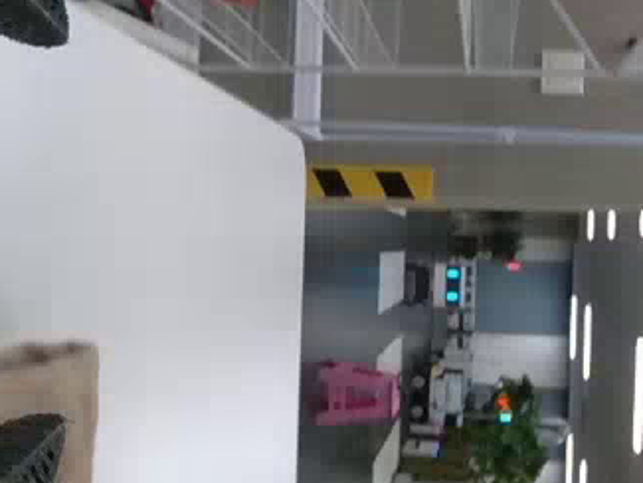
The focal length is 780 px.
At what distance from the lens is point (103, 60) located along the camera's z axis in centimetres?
36.3

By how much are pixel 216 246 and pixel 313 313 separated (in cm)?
388.5

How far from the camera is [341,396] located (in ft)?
15.128

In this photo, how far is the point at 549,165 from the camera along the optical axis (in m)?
2.178

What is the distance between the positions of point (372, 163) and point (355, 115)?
0.156 m

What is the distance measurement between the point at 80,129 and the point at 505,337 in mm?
12757

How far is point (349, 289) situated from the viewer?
5462 mm

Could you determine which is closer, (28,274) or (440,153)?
(28,274)

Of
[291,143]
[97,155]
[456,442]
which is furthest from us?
[456,442]

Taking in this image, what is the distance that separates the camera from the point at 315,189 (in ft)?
7.710

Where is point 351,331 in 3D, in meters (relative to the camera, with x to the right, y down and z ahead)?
(0.217, 0.644, 5.589)

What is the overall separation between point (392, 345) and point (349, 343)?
2479mm

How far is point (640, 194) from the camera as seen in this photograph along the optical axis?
2122mm

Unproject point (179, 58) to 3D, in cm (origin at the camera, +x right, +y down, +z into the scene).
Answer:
(-35.0, -45.3, 193.6)

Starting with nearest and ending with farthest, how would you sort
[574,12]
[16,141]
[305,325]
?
[16,141]
[574,12]
[305,325]

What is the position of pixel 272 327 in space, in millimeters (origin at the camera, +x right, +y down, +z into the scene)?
(-39, 70, 637)

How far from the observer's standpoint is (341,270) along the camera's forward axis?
5.121 m

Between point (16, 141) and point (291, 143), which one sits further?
point (291, 143)

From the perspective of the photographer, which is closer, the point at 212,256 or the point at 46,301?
the point at 46,301

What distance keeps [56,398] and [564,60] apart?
2085 mm

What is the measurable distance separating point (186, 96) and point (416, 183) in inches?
72.58

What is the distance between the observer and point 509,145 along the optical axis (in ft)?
7.217

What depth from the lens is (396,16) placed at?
226.4 centimetres
